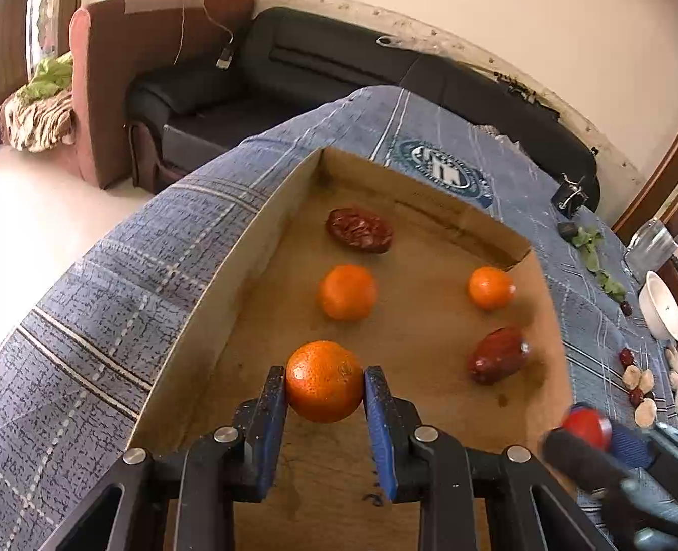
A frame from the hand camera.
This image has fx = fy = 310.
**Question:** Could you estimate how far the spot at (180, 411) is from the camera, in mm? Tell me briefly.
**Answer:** Relative to the camera, the spot at (180, 411) sits at a depth of 103 millimetres.

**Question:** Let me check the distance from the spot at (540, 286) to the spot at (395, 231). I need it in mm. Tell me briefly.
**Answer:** The real-world distance between the spot at (540, 286) and the spot at (395, 231) is approximately 128 millimetres.

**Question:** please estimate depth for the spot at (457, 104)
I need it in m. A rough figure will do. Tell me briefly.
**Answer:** The range from the camera to the spot at (457, 104) is 1.08 metres.

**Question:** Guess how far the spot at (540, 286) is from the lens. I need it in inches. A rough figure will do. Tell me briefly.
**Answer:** Seen from the camera, the spot at (540, 286) lies at a depth of 8 inches.

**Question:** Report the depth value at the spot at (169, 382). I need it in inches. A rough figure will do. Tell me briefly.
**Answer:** The distance between the lens and the spot at (169, 382) is 4 inches.

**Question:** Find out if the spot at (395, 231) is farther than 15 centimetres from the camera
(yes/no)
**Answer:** yes

